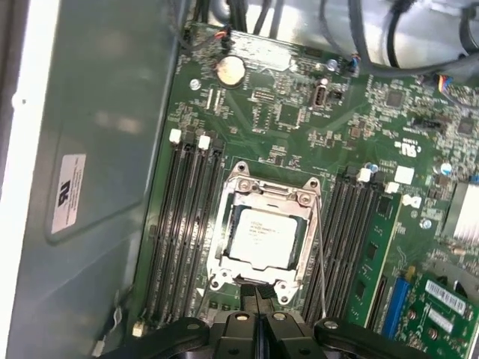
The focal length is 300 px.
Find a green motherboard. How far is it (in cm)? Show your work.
Location: (287, 111)
Endpoints: (153, 182), (473, 190)
Span in the image = sqrt((473 - 153)^2 + (190 - 182)^2) = 320 px
Actual span: about 24.0 cm
Depth = focal length * actual span / span in the image = 300 * 24.0 / 320 = 22.5 cm
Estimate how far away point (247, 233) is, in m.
0.224
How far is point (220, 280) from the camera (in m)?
0.235
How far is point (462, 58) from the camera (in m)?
0.203
